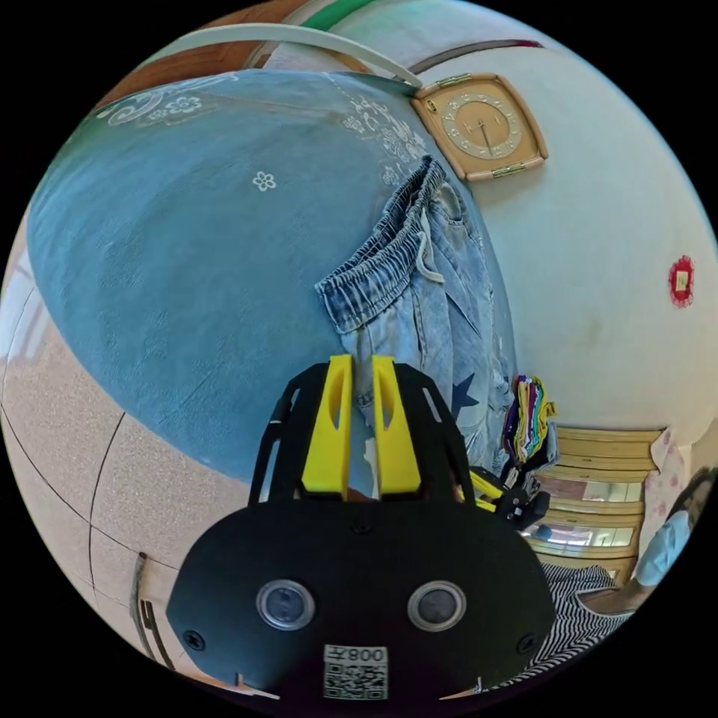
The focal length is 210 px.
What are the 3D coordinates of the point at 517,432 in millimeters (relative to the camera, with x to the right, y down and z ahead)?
(934, 403, 1013)

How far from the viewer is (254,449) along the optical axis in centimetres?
16.7

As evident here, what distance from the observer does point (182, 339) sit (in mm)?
125

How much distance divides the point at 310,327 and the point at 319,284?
0.045 meters

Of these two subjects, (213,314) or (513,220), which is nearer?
(213,314)

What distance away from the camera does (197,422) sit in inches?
5.29

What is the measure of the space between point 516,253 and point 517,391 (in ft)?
2.751

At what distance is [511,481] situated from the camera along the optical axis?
0.870 meters

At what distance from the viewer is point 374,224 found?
0.270m

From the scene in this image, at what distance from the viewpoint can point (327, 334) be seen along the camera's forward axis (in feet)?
0.724

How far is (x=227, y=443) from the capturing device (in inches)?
5.95

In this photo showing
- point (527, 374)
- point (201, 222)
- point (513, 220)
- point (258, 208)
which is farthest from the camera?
point (527, 374)

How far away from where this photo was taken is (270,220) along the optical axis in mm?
166

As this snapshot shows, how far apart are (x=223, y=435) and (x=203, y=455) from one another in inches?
0.99

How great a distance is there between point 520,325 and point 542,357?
1.177 ft

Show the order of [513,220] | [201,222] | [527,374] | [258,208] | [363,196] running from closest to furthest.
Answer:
[201,222] → [258,208] → [363,196] → [513,220] → [527,374]

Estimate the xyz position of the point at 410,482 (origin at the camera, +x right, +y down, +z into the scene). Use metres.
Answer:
(0.017, 0.039, 0.063)

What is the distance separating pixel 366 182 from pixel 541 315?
1.267 metres

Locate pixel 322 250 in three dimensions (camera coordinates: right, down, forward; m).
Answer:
(-0.042, -0.127, 0.212)

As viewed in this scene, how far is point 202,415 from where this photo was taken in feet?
0.451

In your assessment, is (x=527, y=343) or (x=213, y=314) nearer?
(x=213, y=314)

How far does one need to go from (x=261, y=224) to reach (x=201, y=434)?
19.5 cm

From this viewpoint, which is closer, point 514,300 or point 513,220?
point 513,220
